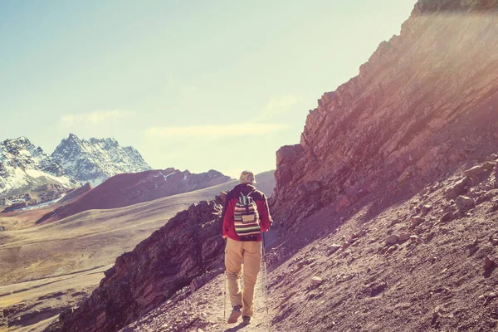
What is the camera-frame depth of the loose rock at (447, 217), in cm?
751.2
